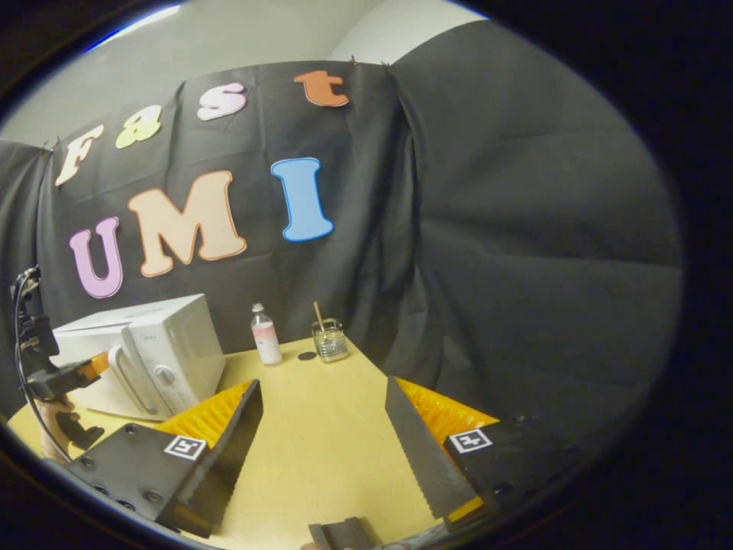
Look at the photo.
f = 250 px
[request] Give me the difference in range between pixel x=137, y=173 and the bare table at pixel x=319, y=458, the first being farther. Use millimeters.
[reply] 223 mm
[request] Let me know the depth of the small bottle at pixel x=264, y=334. Use millimeters.
[reply] 608 mm
[request] Pixel x=479, y=195: more than 500 mm from the lens or not? Answer yes or no.
[reply] yes
